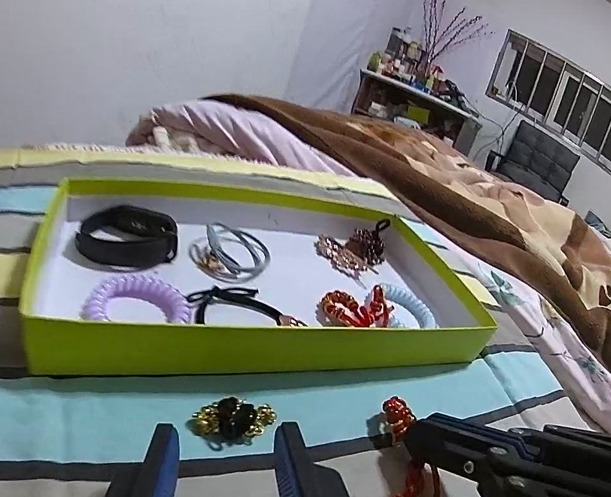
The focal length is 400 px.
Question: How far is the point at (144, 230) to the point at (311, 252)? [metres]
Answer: 0.126 meters.

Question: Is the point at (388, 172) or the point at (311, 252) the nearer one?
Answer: The point at (311, 252).

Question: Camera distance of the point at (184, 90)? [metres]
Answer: 1.411 meters.

